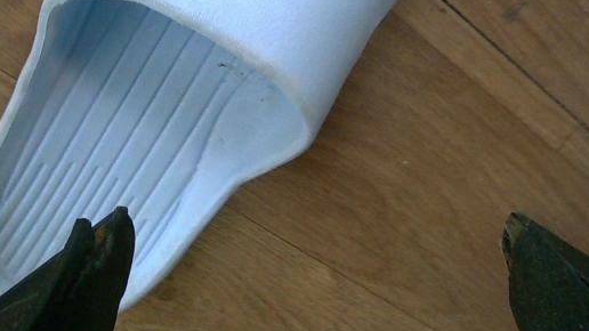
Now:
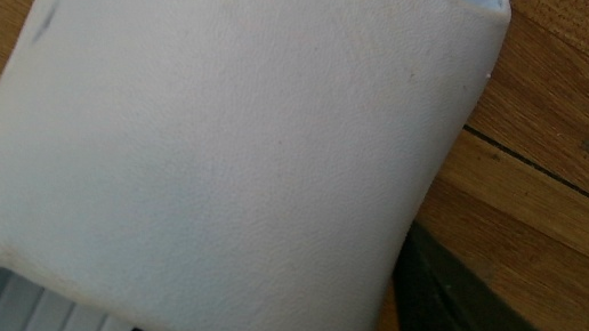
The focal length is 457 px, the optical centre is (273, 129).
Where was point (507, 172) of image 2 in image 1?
[449, 24]
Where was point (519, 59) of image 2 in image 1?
out of view
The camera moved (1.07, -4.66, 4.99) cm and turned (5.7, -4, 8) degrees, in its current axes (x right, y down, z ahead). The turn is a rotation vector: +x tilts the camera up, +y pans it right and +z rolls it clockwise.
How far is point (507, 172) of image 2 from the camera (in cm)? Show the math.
In image 1: (449, 24)
Lens distortion: small
Corrected for the turn = (449, 24) rotated by (-5.7, 4, -8) degrees = (469, 43)
Disparity in y = 43 - 172 = -129 px
Pixels from centre = 43 - 129 = -86 px
Depth = (focal length * move down - pixels from centre * move ahead) / disparity = (457 * (-4.66) - (-86) * 4.99) / (-129) = (-2129.62 - (-429.14)) / (-129) = -1700.48 / (-129) = 13.2 cm
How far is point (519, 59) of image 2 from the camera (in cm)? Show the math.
In image 1: out of view, so can't triangulate
Estimated depth: about 12.4 cm
